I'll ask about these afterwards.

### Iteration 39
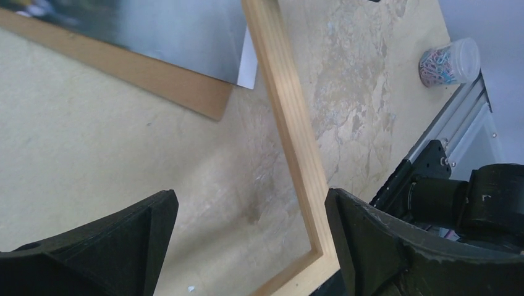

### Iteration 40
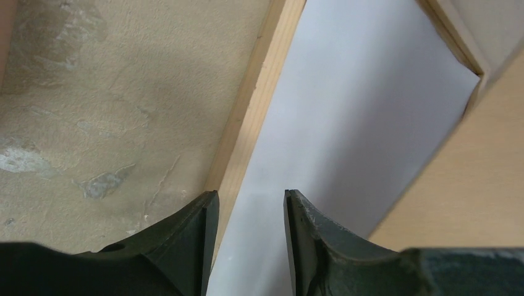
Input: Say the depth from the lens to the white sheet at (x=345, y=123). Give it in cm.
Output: 24.7 centimetres
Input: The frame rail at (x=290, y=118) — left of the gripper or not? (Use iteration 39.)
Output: No
